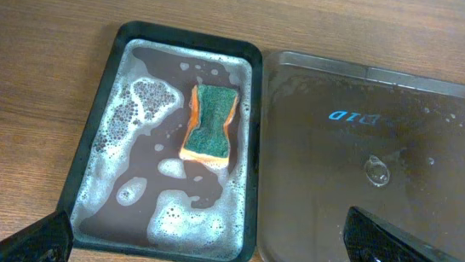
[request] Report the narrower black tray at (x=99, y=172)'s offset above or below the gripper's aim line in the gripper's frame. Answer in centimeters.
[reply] Down: 10.2cm
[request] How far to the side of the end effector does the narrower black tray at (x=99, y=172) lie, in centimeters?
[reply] Left: 11.9cm
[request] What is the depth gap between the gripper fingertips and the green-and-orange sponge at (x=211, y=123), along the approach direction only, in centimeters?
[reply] 22.1cm
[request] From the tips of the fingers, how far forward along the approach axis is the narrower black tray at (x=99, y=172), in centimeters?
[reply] 17.1cm
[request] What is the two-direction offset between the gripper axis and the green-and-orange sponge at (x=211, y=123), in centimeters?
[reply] Right: 0.1cm, then down: 6.7cm
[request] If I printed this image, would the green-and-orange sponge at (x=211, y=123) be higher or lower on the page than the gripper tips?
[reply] Higher
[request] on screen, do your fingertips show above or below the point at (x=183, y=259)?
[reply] Above
